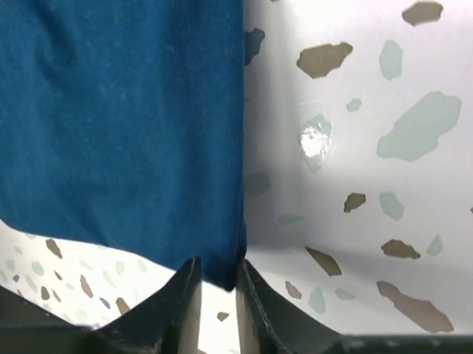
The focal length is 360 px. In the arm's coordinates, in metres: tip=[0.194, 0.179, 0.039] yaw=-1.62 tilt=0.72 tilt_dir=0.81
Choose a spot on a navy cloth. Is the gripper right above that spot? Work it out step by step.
Navy cloth: pixel (99, 104)
Where the gripper would land: (245, 243)
Gap right in the picture ≈ -0.082 m
Gap up in the picture ≈ 0.057 m
Picture right, in the arm's axes = (cos(yaw), sin(yaw)) = (cos(-1.62), sin(-1.62)) = (-0.049, -0.999)
Picture up, in the arm's axes = (-sin(yaw), cos(yaw)) = (0.999, -0.049)
Move = gap right × picture right + gap up × picture up = -0.082 × (-0.049, -0.999) + 0.057 × (0.999, -0.049) = (0.061, 0.079) m
Goal = tip + move = (0.194, 0.179) + (0.061, 0.079) = (0.255, 0.258) m
Length of the move = √(0.061² + 0.079²) = 0.100 m
Lined up (within 0.02 m)? 0.100 ≥ 0.02, so no
